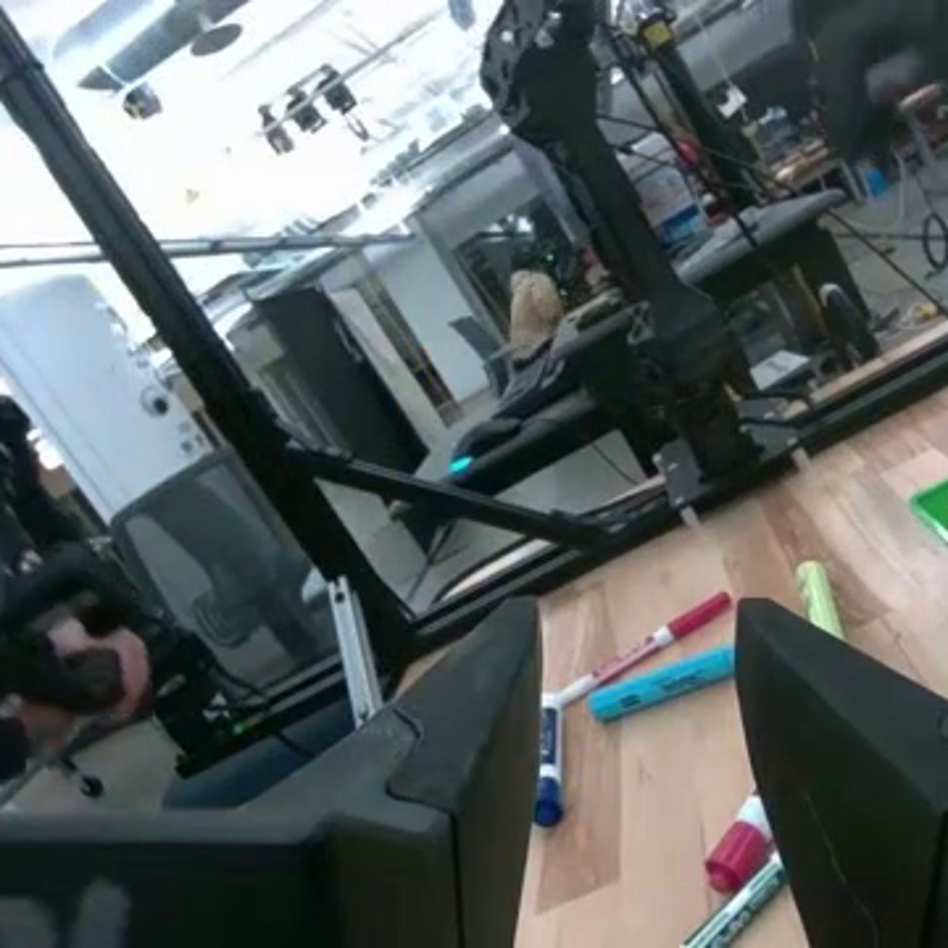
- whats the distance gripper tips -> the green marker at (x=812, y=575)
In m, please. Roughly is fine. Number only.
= 0.43
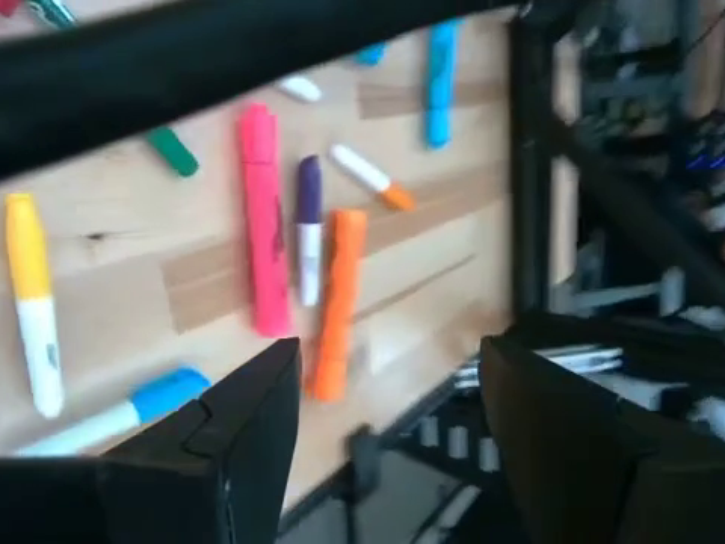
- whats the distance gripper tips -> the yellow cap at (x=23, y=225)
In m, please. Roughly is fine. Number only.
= 0.15
